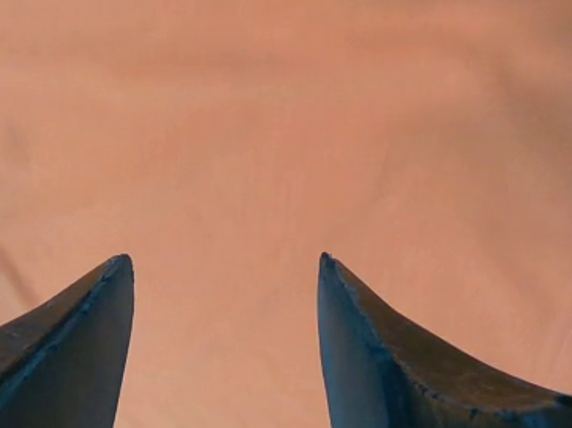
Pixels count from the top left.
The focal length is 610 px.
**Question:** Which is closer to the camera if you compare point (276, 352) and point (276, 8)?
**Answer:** Looks like point (276, 8).

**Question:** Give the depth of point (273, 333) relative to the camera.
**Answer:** It's roughly 30.3 cm from the lens.

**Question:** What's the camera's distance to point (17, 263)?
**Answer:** It's 34.6 cm away.

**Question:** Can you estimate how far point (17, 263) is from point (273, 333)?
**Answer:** roughly 15.8 cm

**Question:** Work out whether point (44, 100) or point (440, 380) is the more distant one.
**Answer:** point (44, 100)

